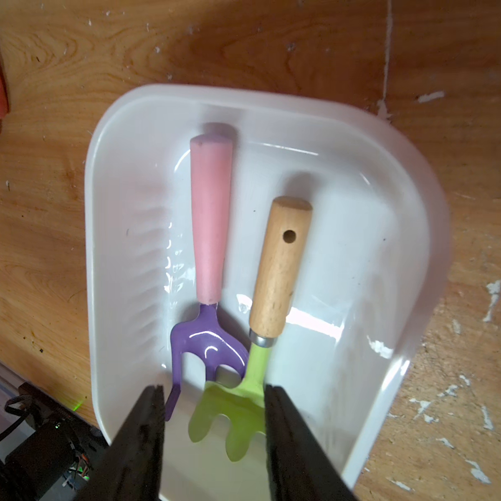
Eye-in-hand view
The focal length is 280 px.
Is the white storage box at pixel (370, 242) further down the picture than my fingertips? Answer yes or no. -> No.
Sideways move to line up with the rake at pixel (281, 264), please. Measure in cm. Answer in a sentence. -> The lateral shift required before the jaws line up with the rake at pixel (281, 264) is 3 cm to the right.
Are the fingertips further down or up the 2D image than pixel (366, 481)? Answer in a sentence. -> In the 2D image, the fingertips appear further up.
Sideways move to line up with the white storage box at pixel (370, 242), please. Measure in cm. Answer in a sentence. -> The lateral shift required before the jaws line up with the white storage box at pixel (370, 242) is 8 cm to the right.
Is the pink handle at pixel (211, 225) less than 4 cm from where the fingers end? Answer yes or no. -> No.
